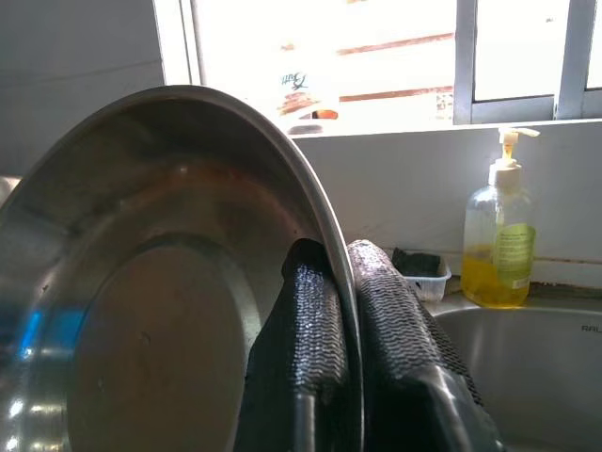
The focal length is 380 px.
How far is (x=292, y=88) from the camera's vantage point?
30.70 inches

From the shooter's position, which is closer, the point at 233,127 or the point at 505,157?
the point at 233,127

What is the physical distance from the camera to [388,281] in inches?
2.93

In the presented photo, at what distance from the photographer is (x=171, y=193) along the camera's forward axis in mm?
168

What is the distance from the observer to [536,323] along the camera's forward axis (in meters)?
0.415

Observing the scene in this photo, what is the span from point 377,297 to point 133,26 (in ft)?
2.306

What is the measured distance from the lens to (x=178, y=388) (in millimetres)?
135

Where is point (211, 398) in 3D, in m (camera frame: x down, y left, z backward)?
(0.060, 0.031, -0.127)

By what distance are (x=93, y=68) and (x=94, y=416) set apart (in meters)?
0.691

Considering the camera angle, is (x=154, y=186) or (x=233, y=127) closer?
(x=233, y=127)

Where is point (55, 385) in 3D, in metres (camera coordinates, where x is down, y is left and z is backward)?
(0.073, 0.110, -0.166)

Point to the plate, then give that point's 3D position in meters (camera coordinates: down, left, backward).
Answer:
(161,311), at (0.036, 0.057, -0.151)

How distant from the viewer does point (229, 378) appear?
0.411 feet

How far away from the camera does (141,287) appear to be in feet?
0.530

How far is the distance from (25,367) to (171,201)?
9.9 cm

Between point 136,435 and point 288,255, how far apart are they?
105 millimetres

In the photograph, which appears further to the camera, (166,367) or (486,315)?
(486,315)

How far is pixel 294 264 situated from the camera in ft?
0.259
